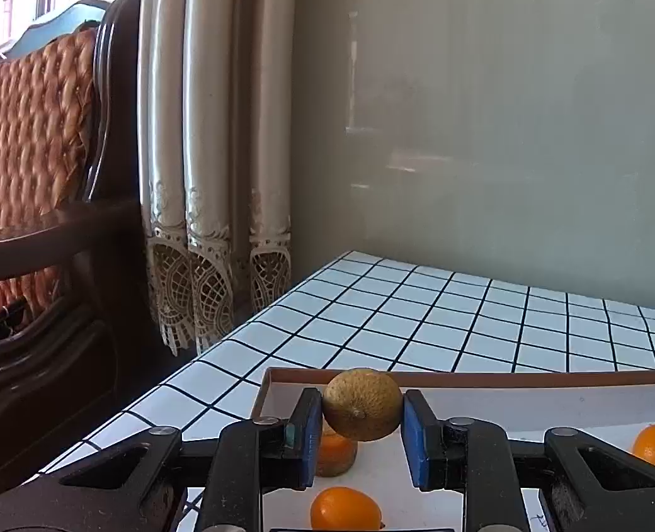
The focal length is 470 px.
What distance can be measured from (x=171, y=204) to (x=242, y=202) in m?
0.095

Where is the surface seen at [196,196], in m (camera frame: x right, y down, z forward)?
(-0.164, -0.087, 0.569)

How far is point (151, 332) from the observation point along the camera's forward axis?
71.5 cm

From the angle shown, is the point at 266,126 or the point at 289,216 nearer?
the point at 266,126

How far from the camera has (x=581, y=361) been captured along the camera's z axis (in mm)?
374

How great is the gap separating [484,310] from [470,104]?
25.7 cm

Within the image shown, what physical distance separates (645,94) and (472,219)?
0.914 ft

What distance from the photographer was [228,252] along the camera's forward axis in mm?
612

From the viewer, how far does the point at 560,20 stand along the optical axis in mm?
460

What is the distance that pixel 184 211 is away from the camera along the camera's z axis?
592 millimetres

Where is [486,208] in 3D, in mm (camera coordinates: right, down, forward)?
(199, -75, 568)

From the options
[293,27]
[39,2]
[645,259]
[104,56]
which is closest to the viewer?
[645,259]

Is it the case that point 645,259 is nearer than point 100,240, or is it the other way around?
point 645,259

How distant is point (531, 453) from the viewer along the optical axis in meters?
0.088

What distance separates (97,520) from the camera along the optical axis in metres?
0.059

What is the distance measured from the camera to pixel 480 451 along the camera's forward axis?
85mm

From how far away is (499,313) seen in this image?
46.7 centimetres

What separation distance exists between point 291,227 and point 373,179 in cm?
15.0

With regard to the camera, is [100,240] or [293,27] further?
[100,240]

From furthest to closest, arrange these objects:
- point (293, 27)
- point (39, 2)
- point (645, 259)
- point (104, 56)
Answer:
point (39, 2), point (104, 56), point (293, 27), point (645, 259)

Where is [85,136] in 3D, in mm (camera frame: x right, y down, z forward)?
(-371, -199, 633)

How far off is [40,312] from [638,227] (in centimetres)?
87.8

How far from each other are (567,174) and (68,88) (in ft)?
2.444
